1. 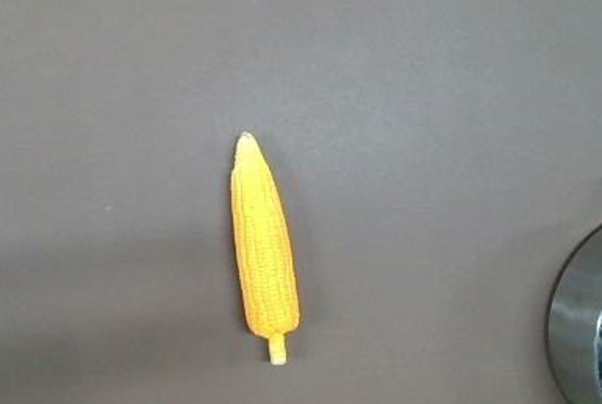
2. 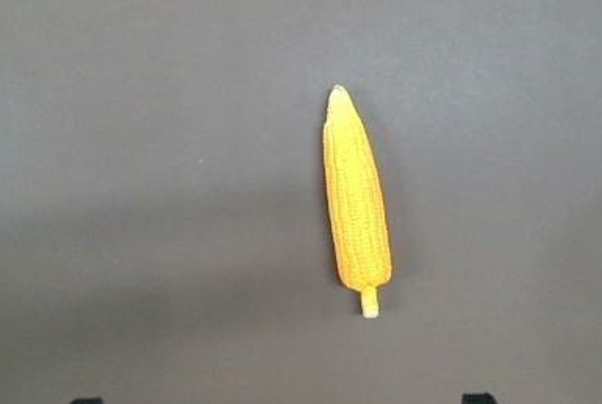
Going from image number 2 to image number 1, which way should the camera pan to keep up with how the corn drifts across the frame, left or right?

Left.

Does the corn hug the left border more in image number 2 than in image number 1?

No.

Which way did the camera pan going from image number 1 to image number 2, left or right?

Left.

